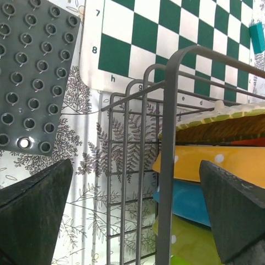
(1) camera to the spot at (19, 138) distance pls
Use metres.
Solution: Around 0.185 m.
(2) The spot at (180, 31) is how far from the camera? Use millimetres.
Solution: 308 mm from the camera.
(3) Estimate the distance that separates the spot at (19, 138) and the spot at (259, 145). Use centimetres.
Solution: They're about 29.2 cm apart.
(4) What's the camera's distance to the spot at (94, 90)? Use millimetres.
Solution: Close to 235 mm.
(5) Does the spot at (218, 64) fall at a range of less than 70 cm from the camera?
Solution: yes
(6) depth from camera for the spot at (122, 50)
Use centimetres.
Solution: Maybe 25.2 cm.
